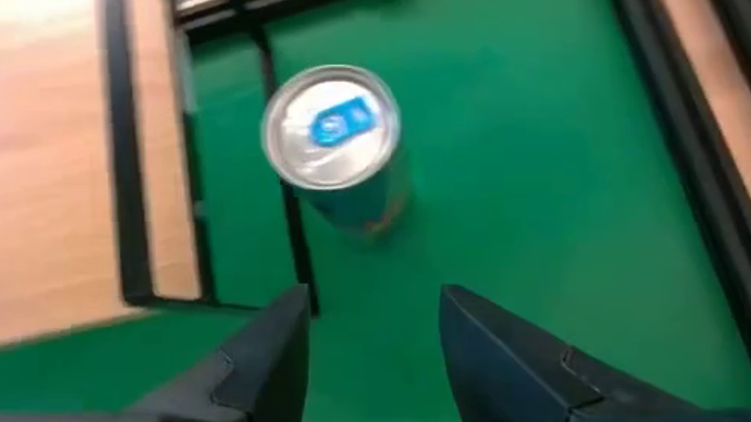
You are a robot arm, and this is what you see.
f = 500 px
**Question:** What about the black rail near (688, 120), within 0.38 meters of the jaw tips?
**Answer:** yes

